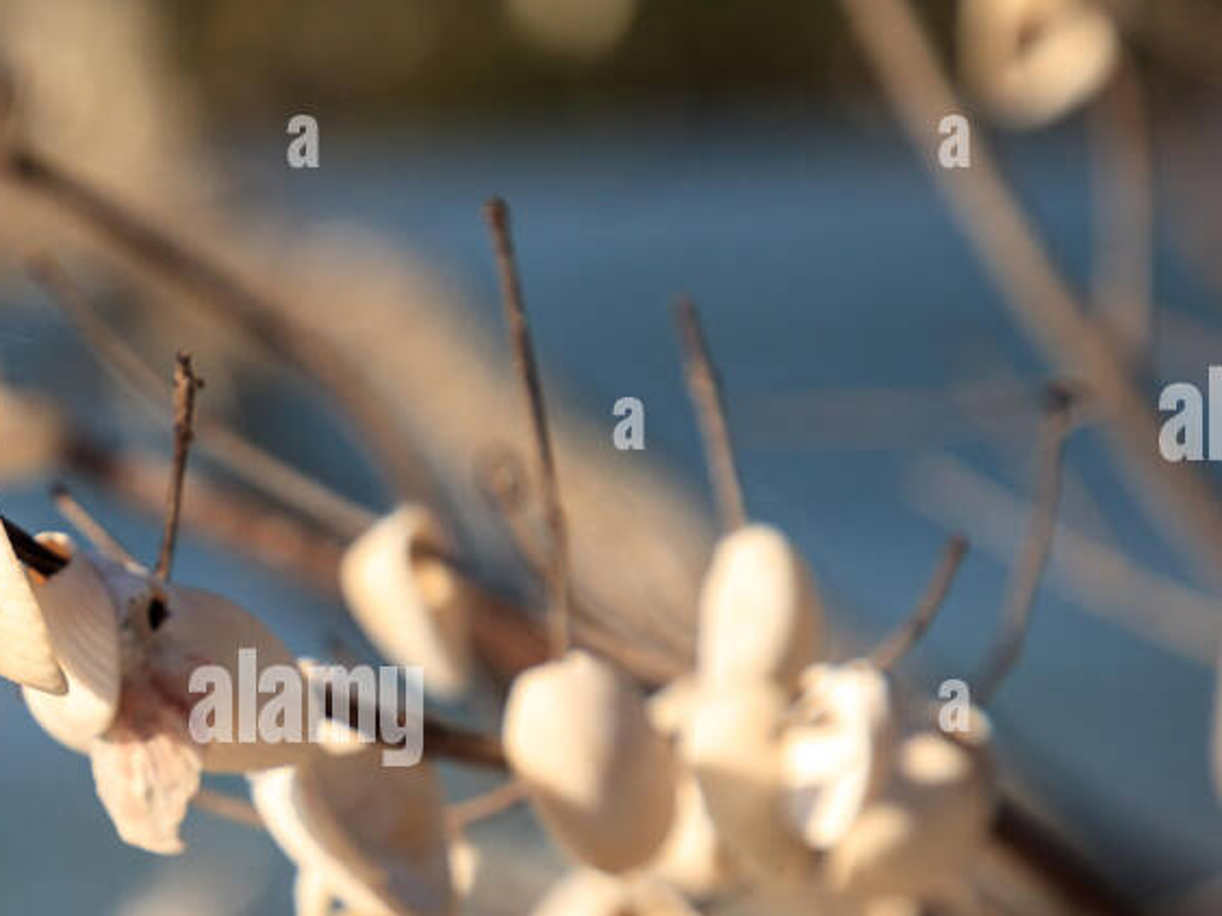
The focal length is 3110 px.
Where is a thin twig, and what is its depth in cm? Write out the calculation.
Position in the image: (541, 426)
Endpoints: (495, 200), (569, 645)
Span in the image = √((569 - 495)² + (645 - 200)²) = 451 px
Real span ≈ 5.0 cm
Depth = focal length × real span / span in the image = 3110 × 5.0 / 451 = 34.5 cm
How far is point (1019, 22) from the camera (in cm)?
58.0
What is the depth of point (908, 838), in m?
0.363
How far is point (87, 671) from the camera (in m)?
0.323
